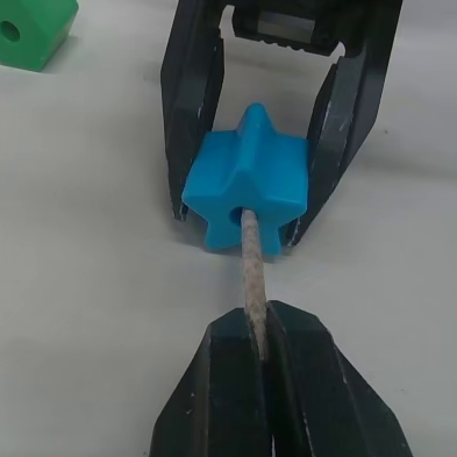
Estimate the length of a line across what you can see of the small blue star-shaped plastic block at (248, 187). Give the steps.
Physical size ≈ 3.8 cm
Edge pixels: (220, 250), (275, 131)
Apparent size = √((275 − 220)² + (250 − 131)²) = 131 px
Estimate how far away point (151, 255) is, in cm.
13.7
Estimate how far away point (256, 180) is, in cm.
11.5
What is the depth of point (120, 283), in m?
0.130
